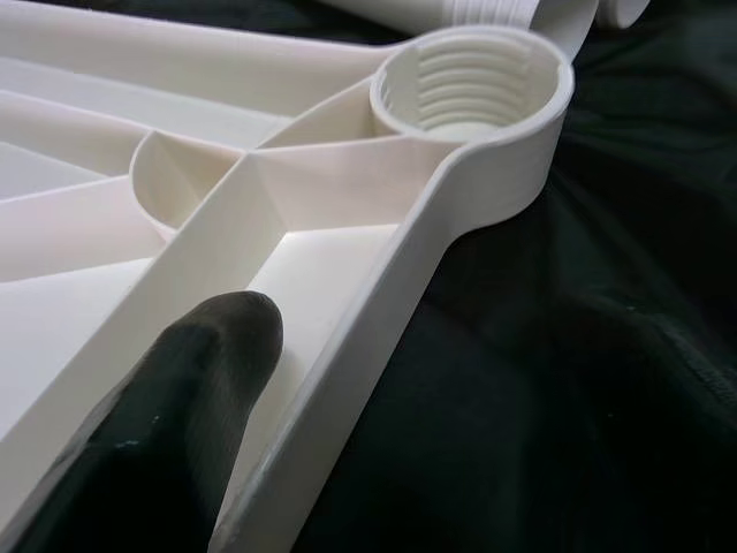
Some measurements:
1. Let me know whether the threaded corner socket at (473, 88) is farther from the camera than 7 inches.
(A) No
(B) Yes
(A) No
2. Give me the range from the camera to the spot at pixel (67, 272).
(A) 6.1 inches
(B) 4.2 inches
(A) 6.1 inches
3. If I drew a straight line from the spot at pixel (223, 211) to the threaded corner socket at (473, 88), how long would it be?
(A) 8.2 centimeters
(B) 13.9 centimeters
(A) 8.2 centimeters
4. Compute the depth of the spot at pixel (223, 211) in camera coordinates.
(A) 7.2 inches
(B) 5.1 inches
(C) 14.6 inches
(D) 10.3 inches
(B) 5.1 inches
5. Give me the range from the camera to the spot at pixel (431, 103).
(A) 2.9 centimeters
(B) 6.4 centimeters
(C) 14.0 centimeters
(C) 14.0 centimeters
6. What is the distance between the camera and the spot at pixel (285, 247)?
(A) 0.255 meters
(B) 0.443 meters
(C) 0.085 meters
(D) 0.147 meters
(D) 0.147 meters
